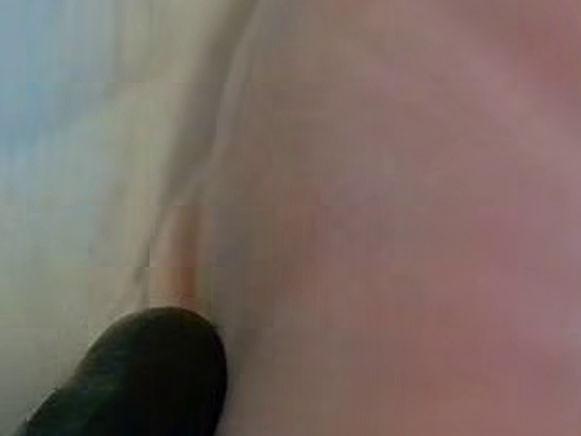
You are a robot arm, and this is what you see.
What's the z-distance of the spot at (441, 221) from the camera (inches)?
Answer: The estimated depth of the spot at (441, 221) from the camera is 3.0 in.
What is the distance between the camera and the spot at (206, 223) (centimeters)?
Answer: Relative to the camera, the spot at (206, 223) sits at a depth of 10.4 cm.
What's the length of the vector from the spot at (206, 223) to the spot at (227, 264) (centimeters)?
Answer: The Euclidean distance from the spot at (206, 223) to the spot at (227, 264) measures 1.3 cm.
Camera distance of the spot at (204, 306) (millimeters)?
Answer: The z-distance from the camera to the spot at (204, 306) is 89 mm.
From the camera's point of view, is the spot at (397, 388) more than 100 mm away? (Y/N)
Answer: N
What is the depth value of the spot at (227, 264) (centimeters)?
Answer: The range from the camera to the spot at (227, 264) is 9.3 cm.
